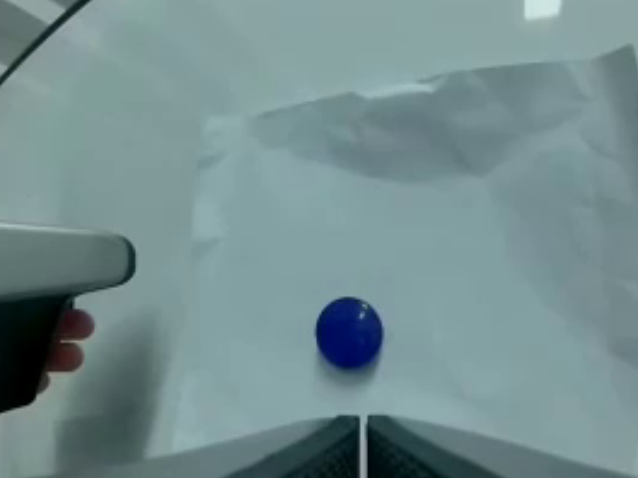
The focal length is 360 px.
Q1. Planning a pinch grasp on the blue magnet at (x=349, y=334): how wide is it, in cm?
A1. 2.7 cm

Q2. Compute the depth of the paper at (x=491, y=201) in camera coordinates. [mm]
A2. 141 mm

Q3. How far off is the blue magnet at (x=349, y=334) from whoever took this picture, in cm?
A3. 14.0 cm

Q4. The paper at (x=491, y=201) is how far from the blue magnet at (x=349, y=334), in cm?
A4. 7.7 cm

